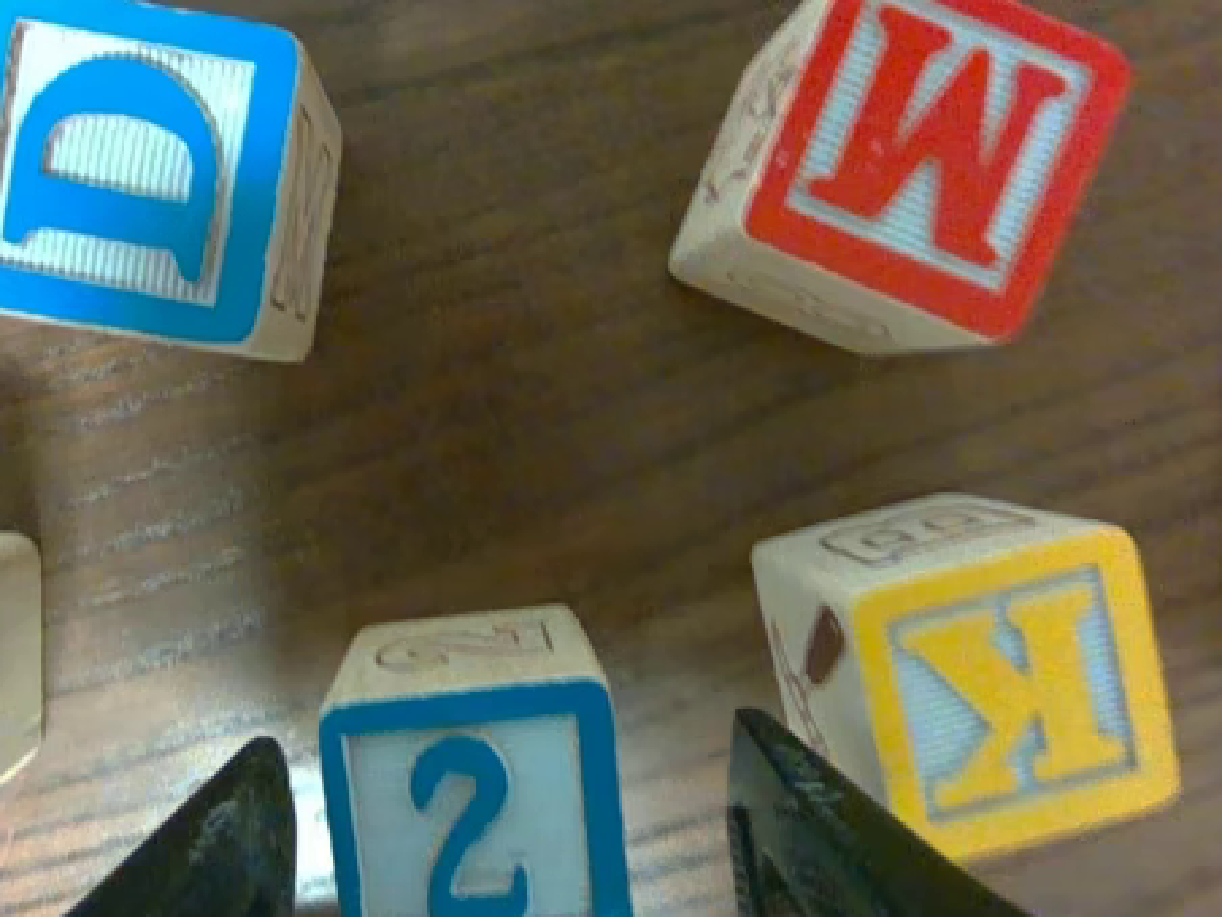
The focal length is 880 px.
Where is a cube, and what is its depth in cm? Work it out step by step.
Location: (466, 729)
Endpoints: (329, 805), (616, 775)
Apparent size = √((616 − 329)² + (805 − 775)²) = 289 px
True size ≈ 2.9 cm
Distance from the camera = focal length × true size / apparent size = 880 × 2.9 / 289 = 8.8 cm
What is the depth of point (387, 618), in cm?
11.8
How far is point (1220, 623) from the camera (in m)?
0.121
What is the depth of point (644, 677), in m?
0.119
